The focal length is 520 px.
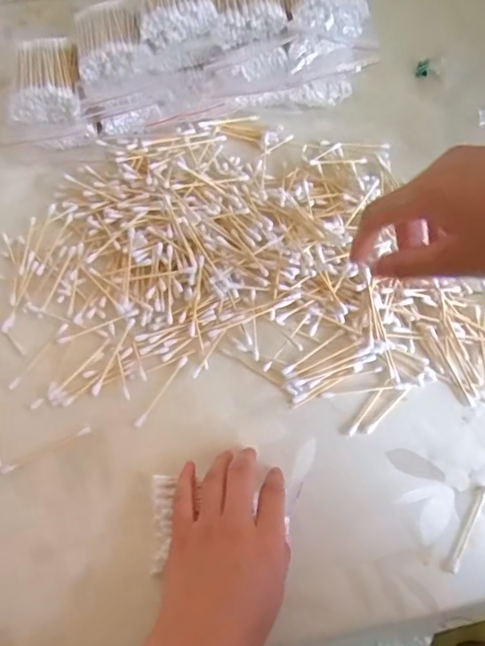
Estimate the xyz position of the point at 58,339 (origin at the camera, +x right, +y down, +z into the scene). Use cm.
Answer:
(-14.7, 1.3, 40.9)

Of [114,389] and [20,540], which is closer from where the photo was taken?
[20,540]

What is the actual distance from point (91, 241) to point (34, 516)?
0.741 ft

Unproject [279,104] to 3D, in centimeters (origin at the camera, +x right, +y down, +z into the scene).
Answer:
(3.6, -21.3, 53.2)

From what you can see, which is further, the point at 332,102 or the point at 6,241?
the point at 332,102

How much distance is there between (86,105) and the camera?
1.561ft

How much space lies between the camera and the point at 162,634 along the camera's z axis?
266 mm

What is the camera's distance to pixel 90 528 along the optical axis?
0.350 meters

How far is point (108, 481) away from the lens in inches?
14.32

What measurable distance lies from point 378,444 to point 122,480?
0.191 meters

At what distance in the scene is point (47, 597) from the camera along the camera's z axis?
0.328 metres

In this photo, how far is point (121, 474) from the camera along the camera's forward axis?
14.40 inches

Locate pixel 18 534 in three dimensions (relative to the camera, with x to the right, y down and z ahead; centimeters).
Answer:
(-15.4, 14.6, 34.3)

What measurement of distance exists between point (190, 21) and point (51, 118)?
14.8 cm

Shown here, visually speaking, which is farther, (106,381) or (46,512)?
(106,381)

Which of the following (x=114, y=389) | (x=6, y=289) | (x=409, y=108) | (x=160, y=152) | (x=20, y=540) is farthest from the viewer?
(x=409, y=108)

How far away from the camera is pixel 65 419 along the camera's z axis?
37.9 cm

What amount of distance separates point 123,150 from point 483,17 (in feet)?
1.413

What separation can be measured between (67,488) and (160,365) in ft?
0.370

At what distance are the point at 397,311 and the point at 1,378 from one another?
1.045ft

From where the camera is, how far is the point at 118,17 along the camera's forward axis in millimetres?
465

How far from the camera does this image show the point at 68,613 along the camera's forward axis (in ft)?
1.064

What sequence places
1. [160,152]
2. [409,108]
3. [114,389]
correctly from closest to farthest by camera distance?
[114,389] < [160,152] < [409,108]
